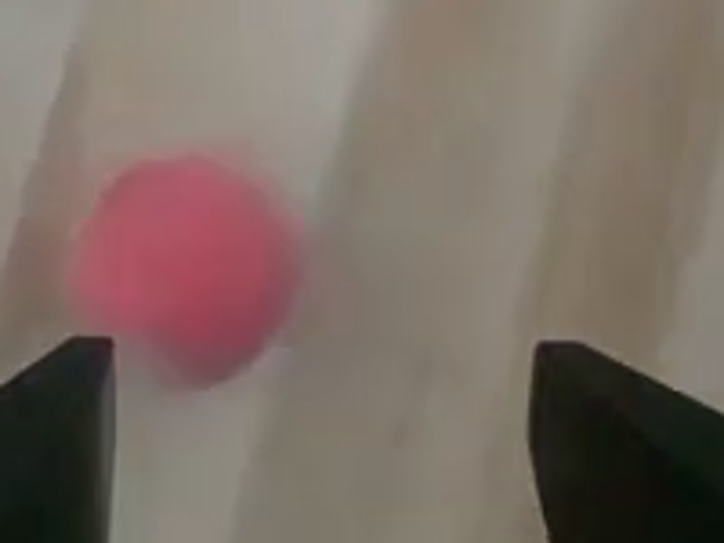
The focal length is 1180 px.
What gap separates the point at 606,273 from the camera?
0.731 feet

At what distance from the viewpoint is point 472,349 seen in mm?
211

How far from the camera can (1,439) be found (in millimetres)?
80

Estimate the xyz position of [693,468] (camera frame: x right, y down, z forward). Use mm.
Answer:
(21, 13, 82)

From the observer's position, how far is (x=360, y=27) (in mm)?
189

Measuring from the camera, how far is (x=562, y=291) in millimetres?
219

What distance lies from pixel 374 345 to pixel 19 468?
127 mm

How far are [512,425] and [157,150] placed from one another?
0.085 metres

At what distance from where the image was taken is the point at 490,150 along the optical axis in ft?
0.675

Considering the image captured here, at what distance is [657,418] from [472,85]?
11.9 cm

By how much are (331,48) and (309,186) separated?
0.022 metres

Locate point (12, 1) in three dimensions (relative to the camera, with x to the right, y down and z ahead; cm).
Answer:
(-5.0, -3.8, 16.0)

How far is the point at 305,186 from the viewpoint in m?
0.189

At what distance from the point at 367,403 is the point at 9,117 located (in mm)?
78

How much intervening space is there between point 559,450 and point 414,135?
0.340 feet

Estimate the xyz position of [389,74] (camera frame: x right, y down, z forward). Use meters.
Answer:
(0.004, -0.033, 0.193)

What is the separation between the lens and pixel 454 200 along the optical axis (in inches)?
8.02

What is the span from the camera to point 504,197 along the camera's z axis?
8.22 inches
